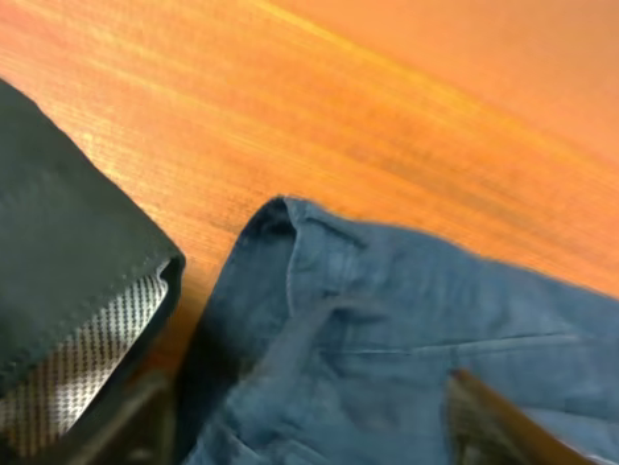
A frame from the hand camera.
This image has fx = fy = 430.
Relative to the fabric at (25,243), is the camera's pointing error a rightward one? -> Yes.
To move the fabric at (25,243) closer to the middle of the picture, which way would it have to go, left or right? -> Right.
